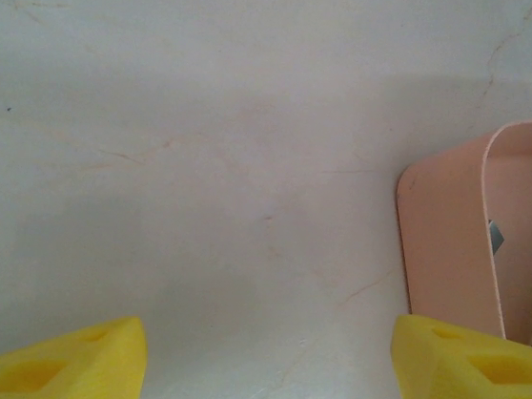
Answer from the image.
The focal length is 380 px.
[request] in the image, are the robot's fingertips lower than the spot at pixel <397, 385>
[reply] No.
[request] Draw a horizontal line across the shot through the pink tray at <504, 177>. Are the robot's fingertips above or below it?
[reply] In the shot, the robot's fingertips are below the pink tray at <504, 177>.
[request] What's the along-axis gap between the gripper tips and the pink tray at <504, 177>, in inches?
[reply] The approach-axis offset between the TCP and the pink tray at <504, 177> is 4.0 in.
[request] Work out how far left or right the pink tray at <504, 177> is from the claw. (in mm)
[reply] The left/right gap between the gripper fingers and the pink tray at <504, 177> measures 118 mm right.
